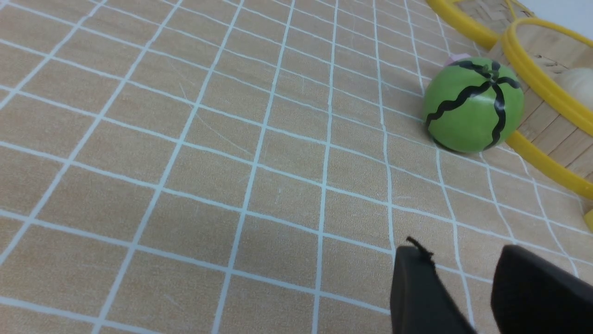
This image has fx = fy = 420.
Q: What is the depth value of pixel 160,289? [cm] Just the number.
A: 20.1
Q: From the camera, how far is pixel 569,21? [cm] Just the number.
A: 70.7
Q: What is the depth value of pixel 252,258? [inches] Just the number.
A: 9.0
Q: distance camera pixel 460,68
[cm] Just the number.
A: 33.3
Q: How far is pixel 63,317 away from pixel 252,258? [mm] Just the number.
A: 91
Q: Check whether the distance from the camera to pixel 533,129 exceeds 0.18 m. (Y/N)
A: Y
